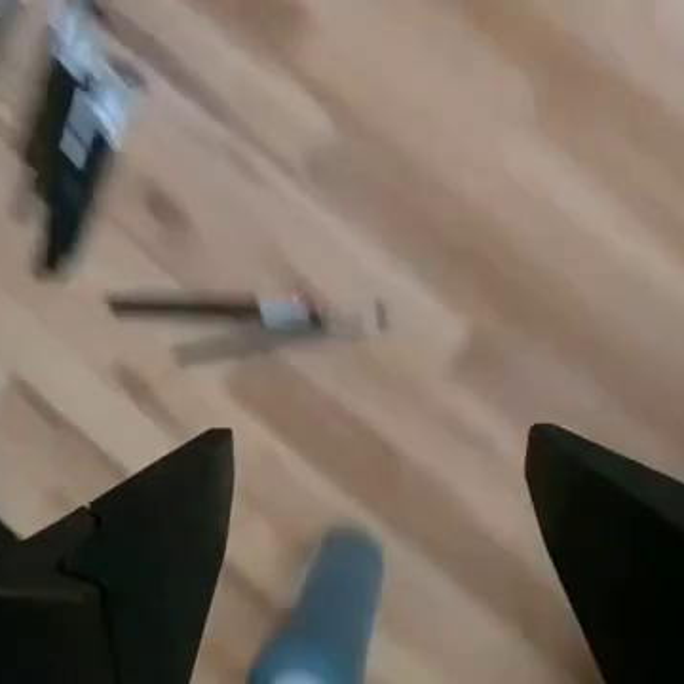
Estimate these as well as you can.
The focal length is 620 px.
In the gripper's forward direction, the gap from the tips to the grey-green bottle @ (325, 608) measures 13.4cm.
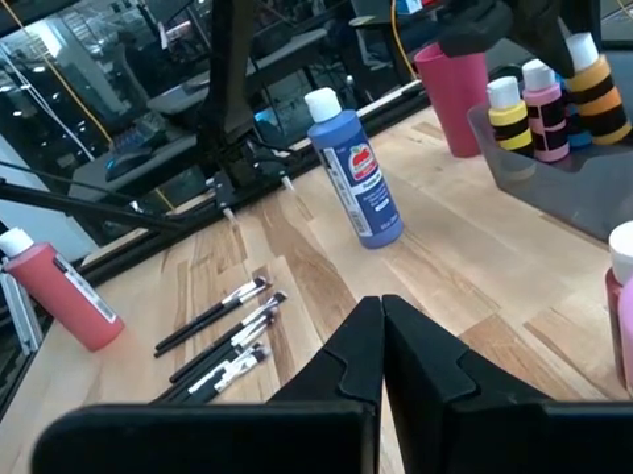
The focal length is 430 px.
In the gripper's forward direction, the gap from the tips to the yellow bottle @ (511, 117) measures 31.7cm.
